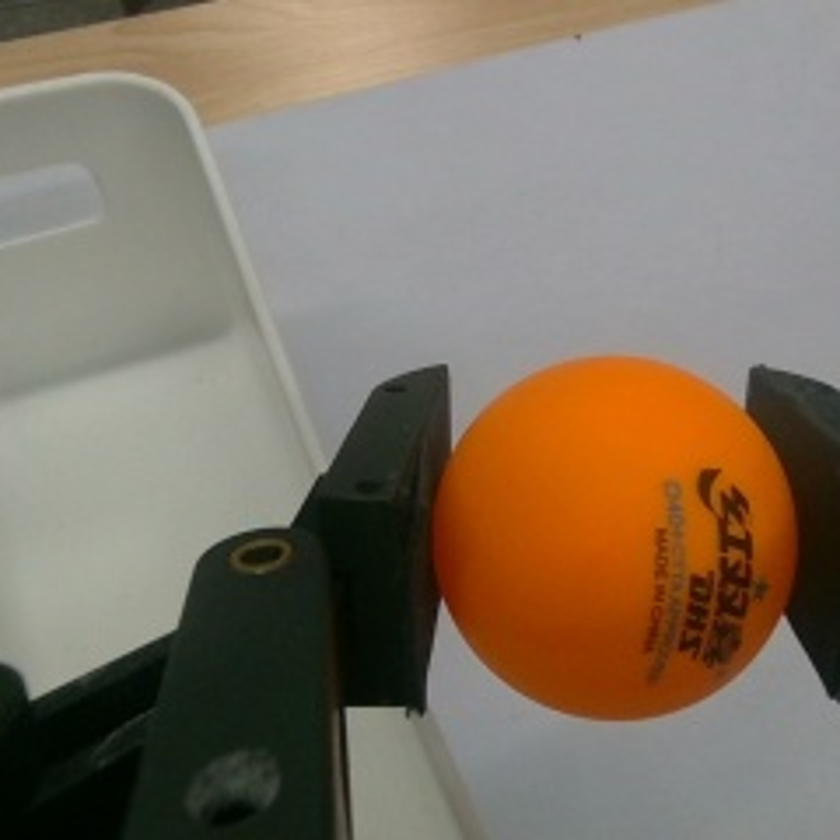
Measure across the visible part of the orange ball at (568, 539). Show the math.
Physical size ≈ 4.1 cm
Opposite edges: (435, 539), (796, 539)
Size in pixels = 796 - 435 = 361 px
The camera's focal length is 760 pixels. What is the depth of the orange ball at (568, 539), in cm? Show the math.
Distance from the camera = focal length · physical size / size in pixels = 760 · 4.1 / 361 = 8.6 cm
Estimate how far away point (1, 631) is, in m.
0.21
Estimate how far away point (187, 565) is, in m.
0.22
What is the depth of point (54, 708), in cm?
6.4
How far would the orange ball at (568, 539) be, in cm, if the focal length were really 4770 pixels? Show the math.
Distance from the camera = focal length · physical size / size in pixels = 4770 · 4.1 / 361 = 54.2 cm
